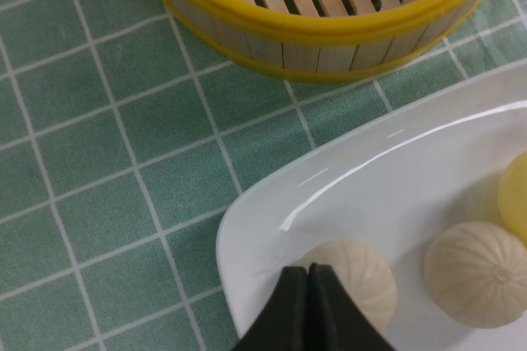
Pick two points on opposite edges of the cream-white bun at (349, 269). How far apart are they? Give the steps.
Physical size ≈ 4.7 cm
Opposite edges: (319, 246), (396, 306)
Size in pixels = √((396 - 319)² + (306 - 246)²) = 98 px
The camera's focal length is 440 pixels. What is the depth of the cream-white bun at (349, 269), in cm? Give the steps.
Depth = focal length · physical size / size in pixels = 440 · 4.7 / 98 = 21.1 cm
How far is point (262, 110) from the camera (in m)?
0.252
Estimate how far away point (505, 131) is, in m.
0.244
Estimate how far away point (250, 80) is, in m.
0.255
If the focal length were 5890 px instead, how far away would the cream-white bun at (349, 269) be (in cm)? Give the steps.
Depth = focal length · physical size / size in pixels = 5890 · 4.7 / 98 = 282.5 cm
